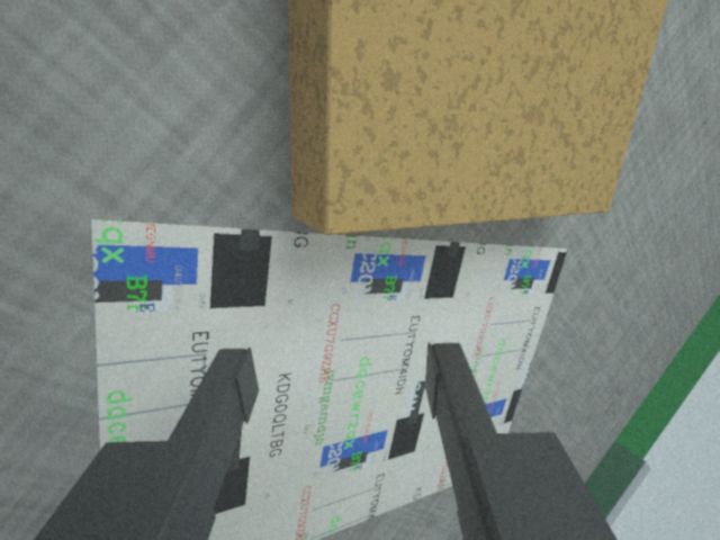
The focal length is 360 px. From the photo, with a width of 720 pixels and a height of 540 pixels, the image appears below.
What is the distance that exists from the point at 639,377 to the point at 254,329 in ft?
1.584

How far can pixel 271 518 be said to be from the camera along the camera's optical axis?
0.217m

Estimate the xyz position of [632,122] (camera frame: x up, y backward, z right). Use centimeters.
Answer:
(8.2, -20.0, 15.1)

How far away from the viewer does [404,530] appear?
29.2cm

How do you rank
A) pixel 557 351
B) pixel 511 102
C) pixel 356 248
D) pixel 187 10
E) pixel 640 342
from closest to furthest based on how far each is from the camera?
1. pixel 187 10
2. pixel 511 102
3. pixel 356 248
4. pixel 557 351
5. pixel 640 342

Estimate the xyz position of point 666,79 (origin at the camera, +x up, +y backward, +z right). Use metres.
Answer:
(0.143, -0.270, 0.230)

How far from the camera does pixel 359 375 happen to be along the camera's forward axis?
21.4 centimetres

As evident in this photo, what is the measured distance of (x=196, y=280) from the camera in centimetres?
15.2

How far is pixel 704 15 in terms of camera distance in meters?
0.268

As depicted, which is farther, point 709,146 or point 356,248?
point 709,146

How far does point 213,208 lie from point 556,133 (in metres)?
0.162

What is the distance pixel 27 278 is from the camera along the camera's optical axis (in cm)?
12.5

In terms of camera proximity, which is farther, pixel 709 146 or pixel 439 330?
pixel 709 146

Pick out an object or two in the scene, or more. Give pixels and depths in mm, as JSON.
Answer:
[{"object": "box", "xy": [461, 108], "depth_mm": 142}]

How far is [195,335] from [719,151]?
48.5 cm

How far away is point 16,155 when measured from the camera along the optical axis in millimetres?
114

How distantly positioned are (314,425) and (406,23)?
0.200 metres

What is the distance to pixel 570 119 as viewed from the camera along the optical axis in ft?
0.574
